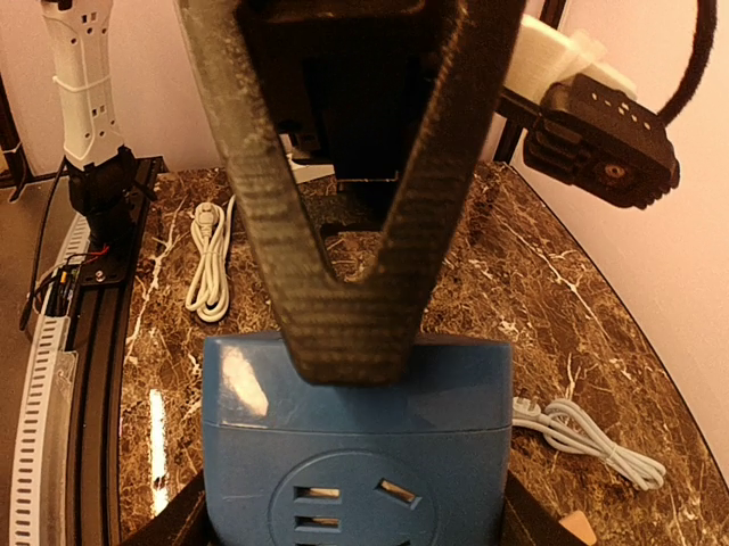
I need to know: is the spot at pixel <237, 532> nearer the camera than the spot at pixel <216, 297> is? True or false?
True.
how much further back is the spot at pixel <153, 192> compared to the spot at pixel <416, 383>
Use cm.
48.3 centimetres.
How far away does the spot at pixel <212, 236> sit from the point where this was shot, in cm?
47.7 centimetres.
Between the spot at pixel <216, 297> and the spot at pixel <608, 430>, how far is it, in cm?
49.3 centimetres.
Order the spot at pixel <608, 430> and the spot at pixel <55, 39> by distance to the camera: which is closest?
The spot at pixel <55, 39>.
